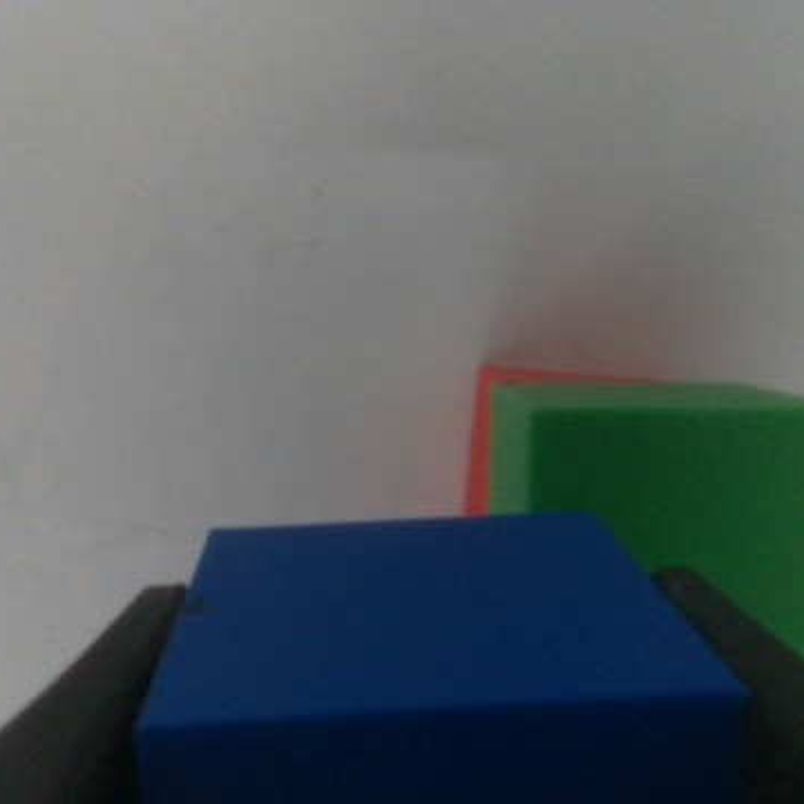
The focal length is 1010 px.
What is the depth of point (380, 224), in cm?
24.1
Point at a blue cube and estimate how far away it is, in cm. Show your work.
Pixel: (423, 659)
Edge pixels: (164, 658), (715, 658)
Apparent span = 715 - 164 = 551 px
Real span ≈ 5.3 cm
Distance from the camera = focal length × real span / apparent span = 1010 × 5.3 / 551 = 9.7 cm
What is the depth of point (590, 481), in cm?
15.4
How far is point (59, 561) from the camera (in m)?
0.24
